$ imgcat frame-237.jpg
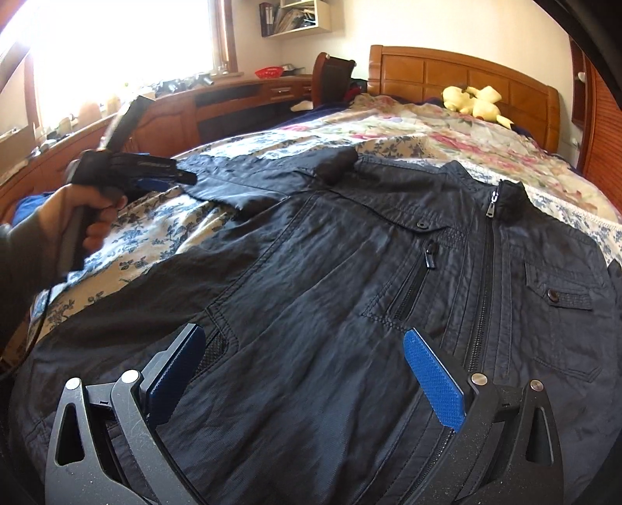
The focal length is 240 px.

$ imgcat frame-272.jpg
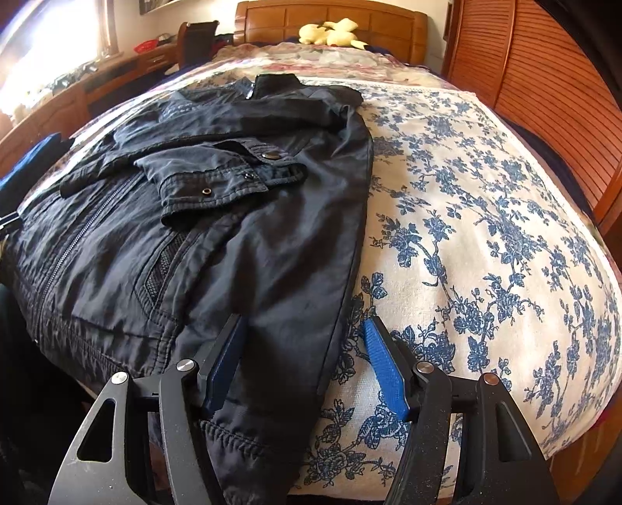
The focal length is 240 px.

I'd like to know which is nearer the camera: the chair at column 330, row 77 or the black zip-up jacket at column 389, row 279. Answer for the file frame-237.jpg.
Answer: the black zip-up jacket
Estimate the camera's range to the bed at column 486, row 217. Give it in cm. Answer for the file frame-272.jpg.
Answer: 19.3 centimeters
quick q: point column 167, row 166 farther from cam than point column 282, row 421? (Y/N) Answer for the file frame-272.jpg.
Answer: Y
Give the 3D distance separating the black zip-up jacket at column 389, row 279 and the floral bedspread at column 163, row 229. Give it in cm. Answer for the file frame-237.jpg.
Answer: 27.6 centimeters
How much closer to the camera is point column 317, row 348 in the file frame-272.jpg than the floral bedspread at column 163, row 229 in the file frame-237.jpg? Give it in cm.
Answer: 16.7 centimeters
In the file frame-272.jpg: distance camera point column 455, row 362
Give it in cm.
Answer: 10.3 centimeters
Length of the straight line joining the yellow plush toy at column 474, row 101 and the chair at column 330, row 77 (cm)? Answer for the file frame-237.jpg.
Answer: 88.1 centimeters
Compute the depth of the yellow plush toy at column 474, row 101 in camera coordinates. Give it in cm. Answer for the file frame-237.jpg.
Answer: 91.8 centimeters
